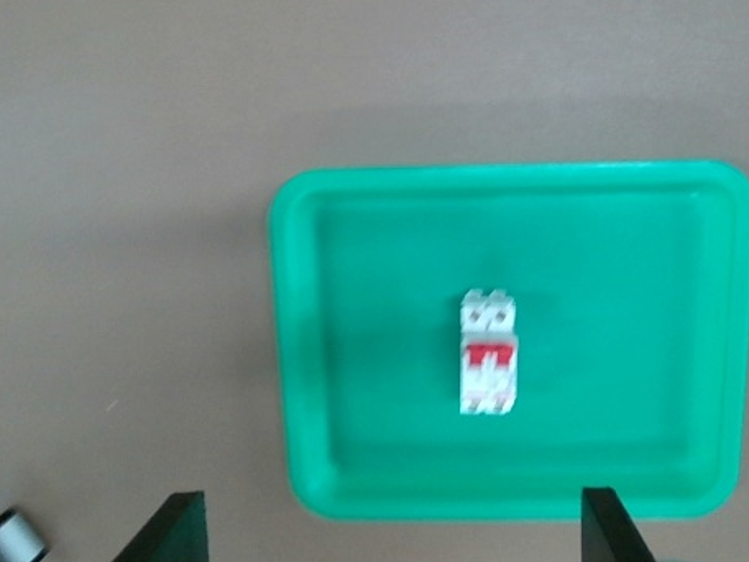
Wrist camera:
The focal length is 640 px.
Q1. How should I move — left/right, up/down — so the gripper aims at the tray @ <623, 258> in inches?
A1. right by 5.9, up by 1.3

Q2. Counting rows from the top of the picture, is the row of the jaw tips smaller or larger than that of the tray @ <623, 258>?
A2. larger

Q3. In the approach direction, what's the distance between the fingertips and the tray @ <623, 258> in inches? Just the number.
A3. 11.9

